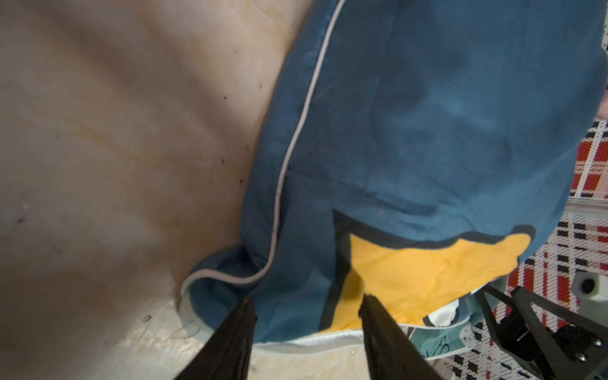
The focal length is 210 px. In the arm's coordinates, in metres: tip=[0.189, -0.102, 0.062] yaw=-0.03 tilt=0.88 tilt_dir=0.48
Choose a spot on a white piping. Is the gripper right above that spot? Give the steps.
White piping: at (205, 273)
Spot straight below the gripper: (289, 298)
Offset right in the picture ≈ -0.025 m
Offset up in the picture ≈ 0.009 m
Picture right, in the arm's axes = (cos(yaw), sin(yaw)) = (cos(-0.03), sin(-0.03)) = (1.000, -0.030)
Picture up, in the arm's axes = (-sin(yaw), cos(yaw)) = (0.030, 1.000)
Move = offset right * picture right + offset up * picture up = -0.025 * (1.000, -0.030) + 0.009 * (0.030, 1.000) = (-0.025, 0.010) m
Goal = tip + move = (0.189, -0.102) + (-0.025, 0.010) = (0.164, -0.092) m
Distance to move = sqrt((-0.025)^2 + 0.010^2) = 0.027 m
Lined up (within 0.02 m)? 0.027 >= 0.02, so no
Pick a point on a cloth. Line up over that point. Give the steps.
Cloth: at (457, 97)
Spot straight below the gripper: (289, 298)
Offset right in the picture ≈ 0.039 m
Offset up in the picture ≈ 0.085 m
Picture right, in the arm's axes = (cos(yaw), sin(yaw)) = (cos(-0.03), sin(-0.03)) = (1.000, -0.030)
Picture up, in the arm's axes = (-sin(yaw), cos(yaw)) = (0.030, 1.000)
Move = offset right * picture right + offset up * picture up = 0.039 * (1.000, -0.030) + 0.085 * (0.030, 1.000) = (0.042, 0.084) m
Goal = tip + move = (0.189, -0.102) + (0.042, 0.084) = (0.231, -0.018) m
Distance to move = sqrt(0.042^2 + 0.084^2) = 0.094 m
Lined up before the move (within 0.02 m)? 0.094 >= 0.02, so no
